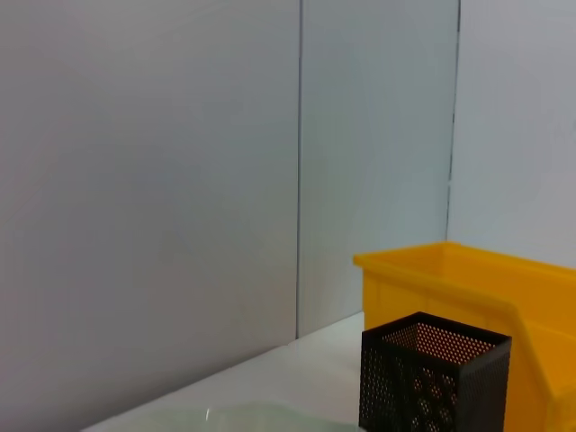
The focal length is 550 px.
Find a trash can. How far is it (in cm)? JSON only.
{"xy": [435, 377], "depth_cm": 33.4}
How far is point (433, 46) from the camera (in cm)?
81.3
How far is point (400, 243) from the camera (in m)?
0.81
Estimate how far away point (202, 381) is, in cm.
53.3
